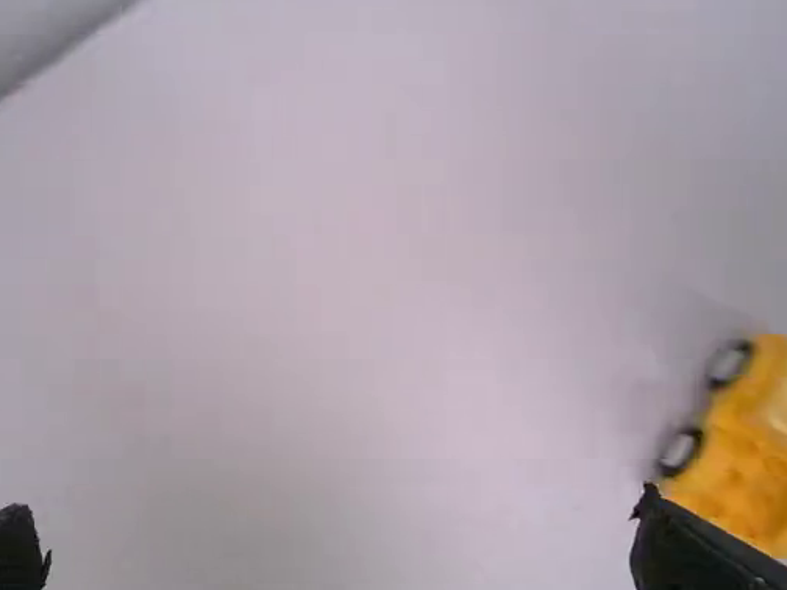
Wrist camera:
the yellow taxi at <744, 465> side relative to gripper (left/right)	Right
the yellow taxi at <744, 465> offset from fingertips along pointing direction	14.0 centimeters
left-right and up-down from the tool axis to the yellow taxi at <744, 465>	Right by 18.0 centimeters, down by 10.4 centimeters
